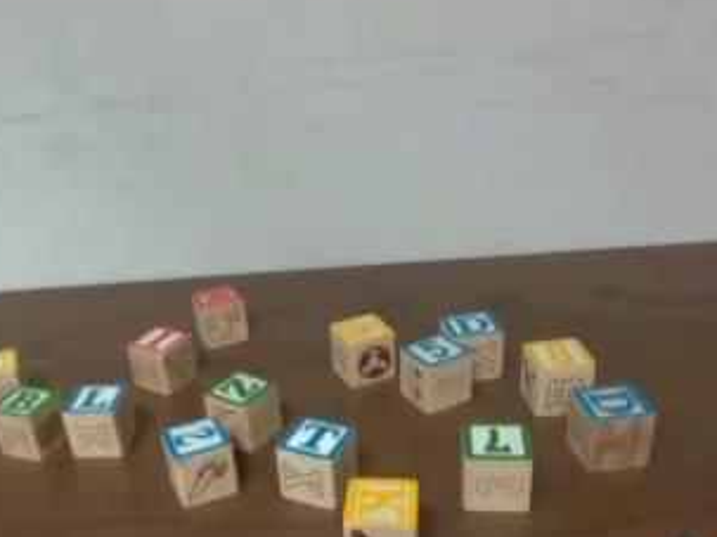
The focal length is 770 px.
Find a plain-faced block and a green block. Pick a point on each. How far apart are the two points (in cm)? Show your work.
Plain-faced block: pixel (611, 415), depth ~ 35.4 cm
Green block: pixel (495, 438), depth ~ 34.9 cm
Gap across the image ~ 5.7 cm
Depth gap = 35.4 - 34.9 = 0.5 cm
Straight-line distance = sqrt(gap across the image**2 + depth gap**2) = sqrt(5.7**2 + 0.5**2) = 5.7 cm
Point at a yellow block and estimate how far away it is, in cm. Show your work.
Pixel: (379, 497)
Edge pixels: (347, 500), (418, 504)
Size in pixels = sqrt((418 - 347)**2 + (504 - 500)**2) = 71 px
True size ~ 2.9 cm
Depth = focal length * true size / size in pixels = 770 * 2.9 / 71 = 31.5 cm
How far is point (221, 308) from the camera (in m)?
0.510
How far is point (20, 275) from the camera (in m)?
0.649
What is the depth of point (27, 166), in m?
0.598
